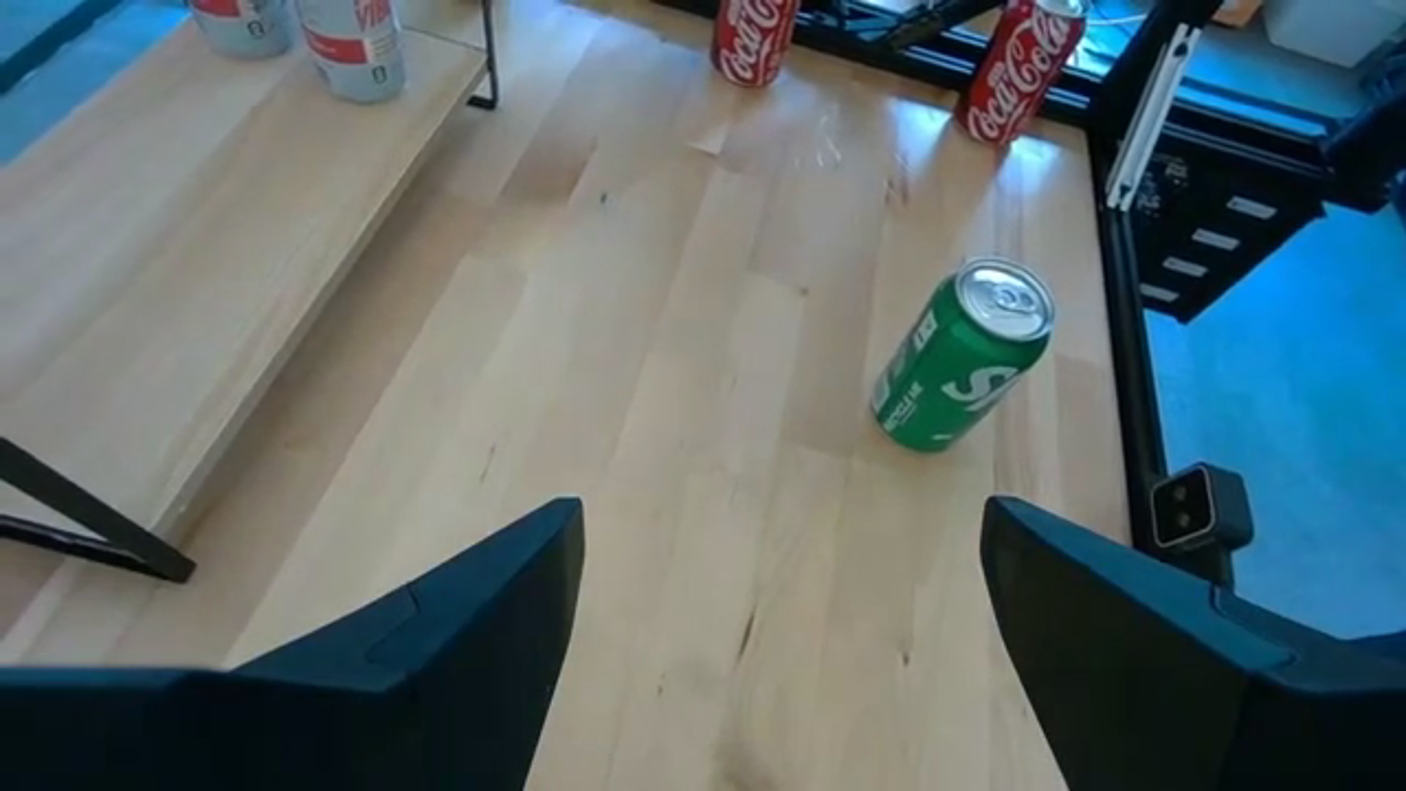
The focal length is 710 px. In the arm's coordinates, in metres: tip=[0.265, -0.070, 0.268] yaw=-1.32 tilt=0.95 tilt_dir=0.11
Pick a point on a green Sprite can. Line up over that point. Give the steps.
Green Sprite can: at (974, 343)
Where the gripper would land: (618, 762)
Gap right in the image: about 0.158 m
Gap up in the image: about 0.182 m
Image right, in the arm's axes = (cos(yaw), sin(yaw)) = (cos(-1.32), sin(-1.32)) = (0.248, -0.969)
Image up, in the arm's axes = (-sin(yaw), cos(yaw)) = (0.969, 0.248)
Move = gap right * image right + gap up * image up = 0.158 * (0.248, -0.969) + 0.182 * (0.969, 0.248) = (0.216, -0.108) m
New position = tip + move = (0.265, -0.070) + (0.216, -0.108) = (0.481, -0.178) m
Length of the move = sqrt(0.216^2 + (-0.108)^2) = 0.241 m
Lined up already (within 0.02 m)? 0.241 >= 0.02, so no
